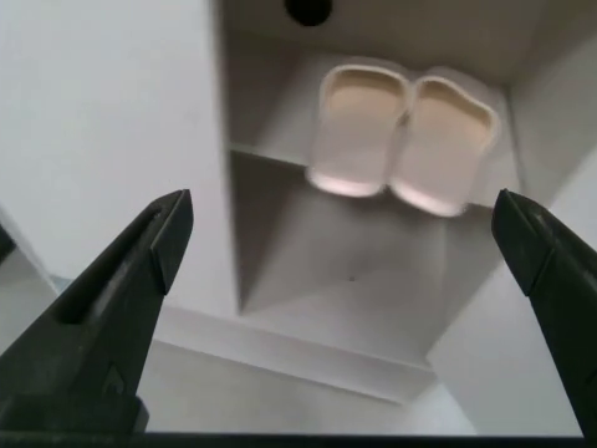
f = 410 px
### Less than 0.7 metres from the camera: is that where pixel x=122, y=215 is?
yes

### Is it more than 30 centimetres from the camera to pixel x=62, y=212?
yes

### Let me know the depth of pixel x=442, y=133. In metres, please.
0.409

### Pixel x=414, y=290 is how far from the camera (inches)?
23.6

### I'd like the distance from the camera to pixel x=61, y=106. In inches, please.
12.8

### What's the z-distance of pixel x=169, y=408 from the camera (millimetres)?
648

